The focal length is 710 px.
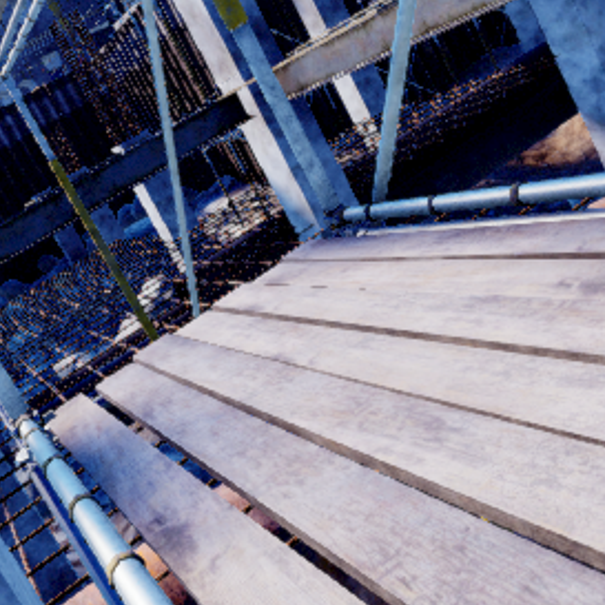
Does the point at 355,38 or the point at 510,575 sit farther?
the point at 355,38

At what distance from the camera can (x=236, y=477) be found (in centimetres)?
152

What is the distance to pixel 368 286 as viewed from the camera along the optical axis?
2.24m

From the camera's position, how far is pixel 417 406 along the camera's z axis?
148 cm

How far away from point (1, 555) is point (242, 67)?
660 cm

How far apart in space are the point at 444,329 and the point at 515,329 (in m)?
0.18

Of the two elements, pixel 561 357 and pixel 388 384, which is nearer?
pixel 561 357

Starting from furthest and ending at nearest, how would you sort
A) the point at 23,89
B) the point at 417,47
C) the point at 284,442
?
the point at 23,89
the point at 417,47
the point at 284,442

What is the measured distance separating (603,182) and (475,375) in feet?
2.53

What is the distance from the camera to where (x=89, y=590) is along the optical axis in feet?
14.7

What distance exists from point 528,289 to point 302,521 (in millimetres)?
810

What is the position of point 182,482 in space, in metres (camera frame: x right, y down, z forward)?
(-0.28, 0.41, 1.63)

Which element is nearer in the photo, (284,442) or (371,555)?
(371,555)

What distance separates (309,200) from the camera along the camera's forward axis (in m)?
8.48

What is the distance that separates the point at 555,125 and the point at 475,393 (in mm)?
12880

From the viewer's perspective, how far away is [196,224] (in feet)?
42.9

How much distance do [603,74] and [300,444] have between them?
35.0 feet

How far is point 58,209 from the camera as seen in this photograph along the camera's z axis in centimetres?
724

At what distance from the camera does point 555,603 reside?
0.94 m

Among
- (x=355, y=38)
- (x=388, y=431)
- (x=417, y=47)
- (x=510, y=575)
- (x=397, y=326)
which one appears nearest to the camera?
(x=510, y=575)

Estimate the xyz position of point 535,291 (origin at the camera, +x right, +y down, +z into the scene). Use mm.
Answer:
(499, -33, 1745)

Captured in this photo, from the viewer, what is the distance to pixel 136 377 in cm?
246

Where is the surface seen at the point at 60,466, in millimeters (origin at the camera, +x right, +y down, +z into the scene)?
(-643, 435, 1824)
